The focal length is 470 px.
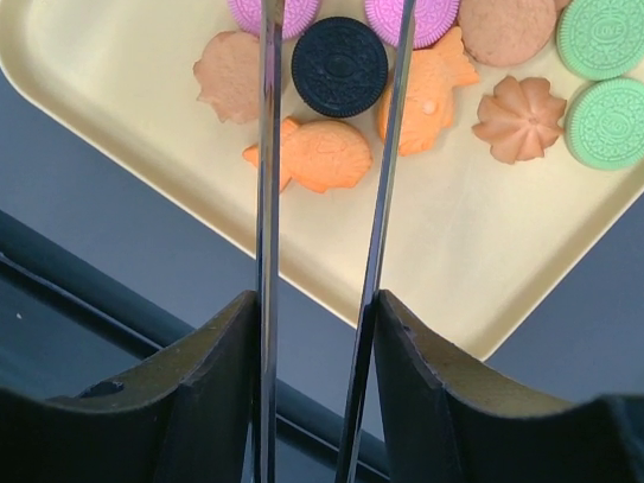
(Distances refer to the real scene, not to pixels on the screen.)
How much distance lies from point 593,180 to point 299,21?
170mm

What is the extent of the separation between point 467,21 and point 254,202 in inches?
5.40

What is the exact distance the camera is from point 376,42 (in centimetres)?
21.4

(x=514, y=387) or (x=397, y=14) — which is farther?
(x=397, y=14)

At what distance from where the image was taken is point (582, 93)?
22.3cm

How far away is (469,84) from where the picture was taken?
0.22m

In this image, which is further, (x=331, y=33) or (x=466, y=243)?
(x=466, y=243)

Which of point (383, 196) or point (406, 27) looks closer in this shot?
point (406, 27)

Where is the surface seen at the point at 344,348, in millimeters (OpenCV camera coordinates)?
(13, 63, 274)

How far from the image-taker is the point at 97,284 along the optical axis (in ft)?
0.93

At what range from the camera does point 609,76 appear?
0.22 meters

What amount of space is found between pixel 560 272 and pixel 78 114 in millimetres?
265

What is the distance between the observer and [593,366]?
268 mm

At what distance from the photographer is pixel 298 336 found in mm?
274

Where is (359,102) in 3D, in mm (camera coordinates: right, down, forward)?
(18, -66, 221)

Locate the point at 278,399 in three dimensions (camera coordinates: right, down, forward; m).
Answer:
(-0.028, 0.099, 0.294)

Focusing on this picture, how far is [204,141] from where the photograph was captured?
0.796ft

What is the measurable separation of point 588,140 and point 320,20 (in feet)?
0.47

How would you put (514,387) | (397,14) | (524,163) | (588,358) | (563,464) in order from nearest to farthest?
(563,464) → (514,387) → (397,14) → (524,163) → (588,358)

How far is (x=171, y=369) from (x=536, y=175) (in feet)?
0.71

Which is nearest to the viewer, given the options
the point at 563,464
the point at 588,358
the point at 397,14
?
the point at 563,464

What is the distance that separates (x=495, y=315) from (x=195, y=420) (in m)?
0.22

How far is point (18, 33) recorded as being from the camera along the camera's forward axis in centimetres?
22.9
